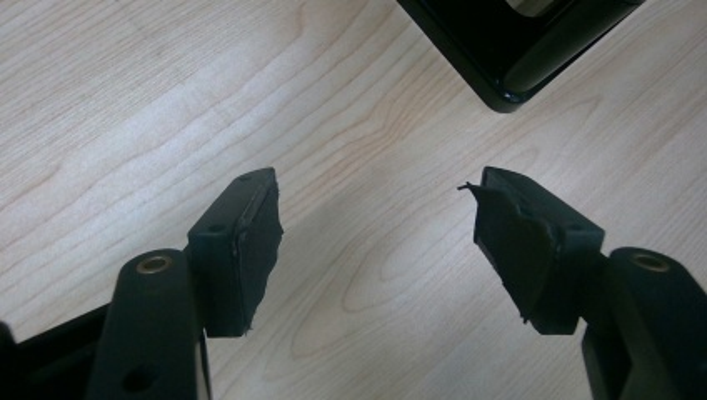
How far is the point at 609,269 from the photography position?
0.228 ft

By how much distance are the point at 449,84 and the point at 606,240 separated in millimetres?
113

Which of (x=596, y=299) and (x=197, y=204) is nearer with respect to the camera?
(x=596, y=299)

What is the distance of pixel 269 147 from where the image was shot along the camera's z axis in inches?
6.70

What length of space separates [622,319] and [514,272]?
28 millimetres

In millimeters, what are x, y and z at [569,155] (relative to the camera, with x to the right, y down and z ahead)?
(112, -23, 187)

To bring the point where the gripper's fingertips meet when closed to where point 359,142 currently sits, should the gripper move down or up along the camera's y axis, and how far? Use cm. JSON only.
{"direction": "up", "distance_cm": 2.3}

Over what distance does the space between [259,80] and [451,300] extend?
0.139m

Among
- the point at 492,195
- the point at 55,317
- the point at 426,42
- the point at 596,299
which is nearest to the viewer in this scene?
the point at 596,299

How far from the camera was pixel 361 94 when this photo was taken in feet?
0.587

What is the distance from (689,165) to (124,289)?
0.259m

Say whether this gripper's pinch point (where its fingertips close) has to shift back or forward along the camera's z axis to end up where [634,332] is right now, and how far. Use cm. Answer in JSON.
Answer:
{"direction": "back", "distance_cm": 5.0}

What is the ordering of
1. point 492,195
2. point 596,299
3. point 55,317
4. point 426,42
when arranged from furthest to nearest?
point 426,42
point 55,317
point 492,195
point 596,299

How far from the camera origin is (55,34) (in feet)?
0.545

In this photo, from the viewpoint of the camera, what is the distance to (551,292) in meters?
0.077

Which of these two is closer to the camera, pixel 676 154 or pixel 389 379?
pixel 389 379

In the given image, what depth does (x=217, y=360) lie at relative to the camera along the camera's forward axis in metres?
0.154

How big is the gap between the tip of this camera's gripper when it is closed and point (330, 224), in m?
0.065

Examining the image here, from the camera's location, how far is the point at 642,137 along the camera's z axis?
0.634ft

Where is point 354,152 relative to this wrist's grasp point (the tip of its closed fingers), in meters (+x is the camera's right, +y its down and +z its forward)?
(-0.004, -0.018, 0.067)

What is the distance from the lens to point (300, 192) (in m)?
0.169

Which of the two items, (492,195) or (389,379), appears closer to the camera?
(492,195)

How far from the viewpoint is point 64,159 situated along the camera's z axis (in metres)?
0.159

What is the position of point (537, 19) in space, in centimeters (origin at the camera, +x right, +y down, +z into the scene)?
(9.3, -9.2, 18.1)

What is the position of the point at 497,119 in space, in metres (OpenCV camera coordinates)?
(0.074, -0.042, 0.185)

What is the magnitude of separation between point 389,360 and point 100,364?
13.2 centimetres

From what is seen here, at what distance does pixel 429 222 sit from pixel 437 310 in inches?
1.62
